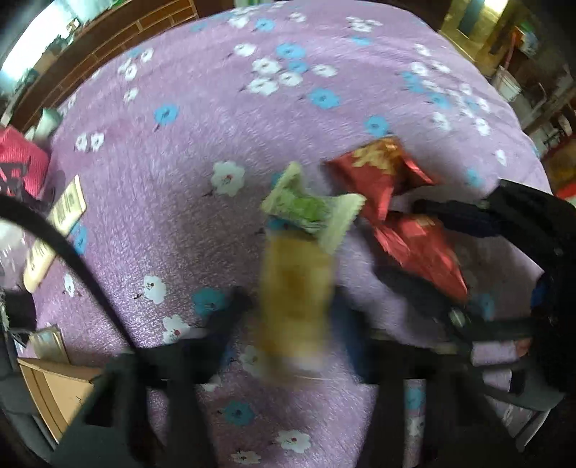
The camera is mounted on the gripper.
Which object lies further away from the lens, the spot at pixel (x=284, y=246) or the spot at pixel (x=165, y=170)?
That would be the spot at pixel (x=165, y=170).
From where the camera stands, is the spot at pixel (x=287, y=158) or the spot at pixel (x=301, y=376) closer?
The nearer one is the spot at pixel (x=301, y=376).
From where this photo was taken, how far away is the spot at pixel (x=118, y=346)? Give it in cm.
11.4 cm, roughly.
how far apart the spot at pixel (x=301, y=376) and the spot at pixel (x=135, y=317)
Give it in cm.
roughly 11.6 cm
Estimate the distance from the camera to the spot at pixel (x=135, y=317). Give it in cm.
It's about 11.9 cm away.
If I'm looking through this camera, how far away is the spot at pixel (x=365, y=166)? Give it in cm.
11.0 cm from the camera.
